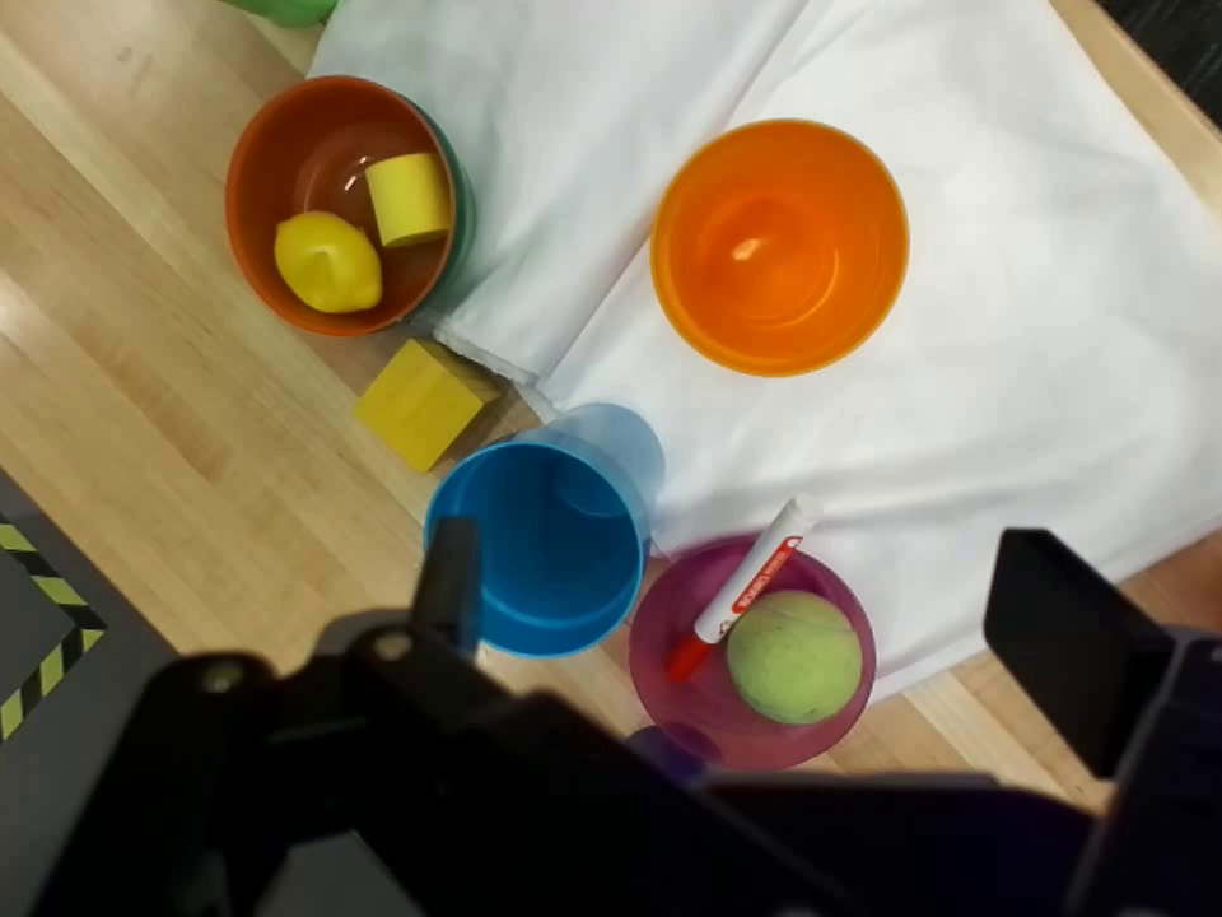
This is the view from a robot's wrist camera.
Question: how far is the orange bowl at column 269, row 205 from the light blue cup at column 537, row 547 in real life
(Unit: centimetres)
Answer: about 22.2 cm

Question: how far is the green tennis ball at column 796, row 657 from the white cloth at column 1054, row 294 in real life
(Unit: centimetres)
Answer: about 21.3 cm

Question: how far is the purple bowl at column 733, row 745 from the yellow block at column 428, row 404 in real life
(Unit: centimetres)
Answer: about 23.6 cm

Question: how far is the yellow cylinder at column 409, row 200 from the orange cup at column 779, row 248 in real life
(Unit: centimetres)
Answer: about 18.0 cm

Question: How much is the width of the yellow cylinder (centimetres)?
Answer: about 3.8 cm

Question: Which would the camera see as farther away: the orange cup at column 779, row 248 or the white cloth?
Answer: the white cloth

